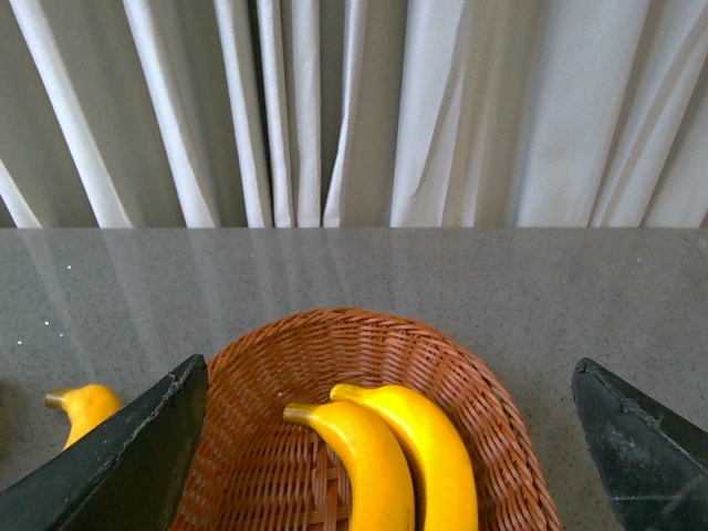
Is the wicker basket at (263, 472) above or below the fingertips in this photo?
below
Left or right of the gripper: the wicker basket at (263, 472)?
left
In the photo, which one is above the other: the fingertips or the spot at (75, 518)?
the fingertips
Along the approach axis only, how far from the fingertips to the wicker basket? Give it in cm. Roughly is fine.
13
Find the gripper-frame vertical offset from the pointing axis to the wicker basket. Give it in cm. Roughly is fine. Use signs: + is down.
22
